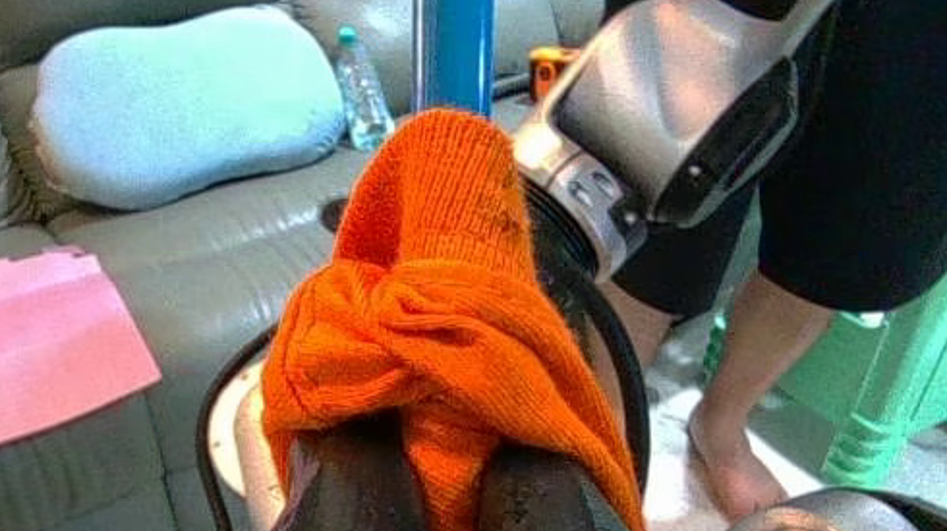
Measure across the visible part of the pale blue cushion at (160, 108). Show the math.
Physical size ≈ 44.9 cm
Opposite edges: (37, 140), (331, 66)
Size in pixels = √((331 - 37)² + (140 - 66)²) = 303 px
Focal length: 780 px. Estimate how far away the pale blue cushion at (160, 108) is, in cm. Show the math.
Depth = focal length × physical size / size in pixels = 780 × 44.9 / 303 = 115.6 cm
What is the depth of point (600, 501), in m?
0.07
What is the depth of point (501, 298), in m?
0.08
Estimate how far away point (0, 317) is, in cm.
89.7
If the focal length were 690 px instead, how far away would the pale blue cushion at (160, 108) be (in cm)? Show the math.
Depth = focal length × physical size / size in pixels = 690 × 44.9 / 303 = 102.2 cm
